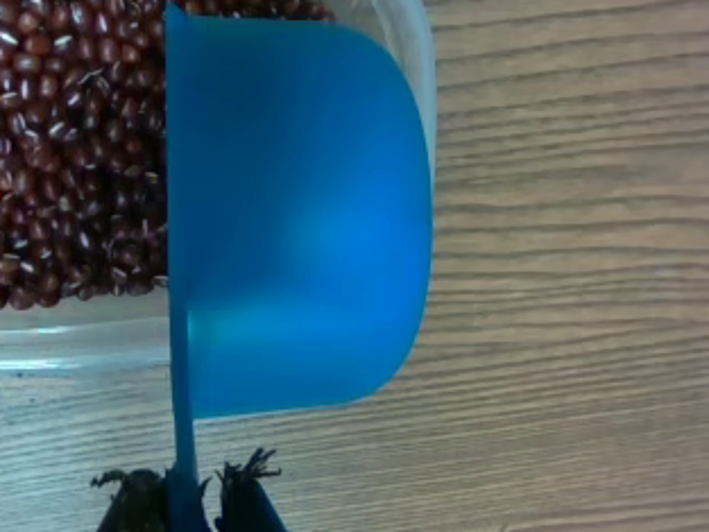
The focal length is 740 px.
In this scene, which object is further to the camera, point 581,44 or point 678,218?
point 678,218

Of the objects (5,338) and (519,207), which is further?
(519,207)

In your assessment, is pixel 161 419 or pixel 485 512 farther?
pixel 485 512

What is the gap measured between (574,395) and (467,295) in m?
0.074

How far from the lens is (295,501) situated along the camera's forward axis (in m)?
0.325

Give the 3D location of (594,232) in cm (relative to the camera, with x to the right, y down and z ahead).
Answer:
(9.3, -1.4, 31.3)

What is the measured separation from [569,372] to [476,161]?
0.353 ft

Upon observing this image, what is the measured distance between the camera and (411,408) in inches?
12.68

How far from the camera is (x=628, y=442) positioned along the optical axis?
0.361 metres

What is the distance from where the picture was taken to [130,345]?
8.01 inches

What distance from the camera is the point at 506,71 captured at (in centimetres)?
27.7

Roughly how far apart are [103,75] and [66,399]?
0.469 feet

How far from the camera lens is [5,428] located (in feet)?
0.899

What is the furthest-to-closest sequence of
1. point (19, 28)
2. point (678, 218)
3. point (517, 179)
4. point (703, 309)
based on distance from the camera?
1. point (703, 309)
2. point (678, 218)
3. point (517, 179)
4. point (19, 28)

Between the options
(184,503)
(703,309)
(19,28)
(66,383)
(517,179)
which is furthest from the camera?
(703,309)

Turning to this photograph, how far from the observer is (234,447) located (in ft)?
1.004

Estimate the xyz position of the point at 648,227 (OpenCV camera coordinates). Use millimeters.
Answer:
(115, -16, 319)

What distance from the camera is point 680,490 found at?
0.381 meters

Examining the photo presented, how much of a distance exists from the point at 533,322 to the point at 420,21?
168mm

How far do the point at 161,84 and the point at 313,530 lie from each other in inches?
8.58

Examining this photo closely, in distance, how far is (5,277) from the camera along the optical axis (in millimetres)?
194

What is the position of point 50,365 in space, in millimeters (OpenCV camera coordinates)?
(-83, 28, 191)
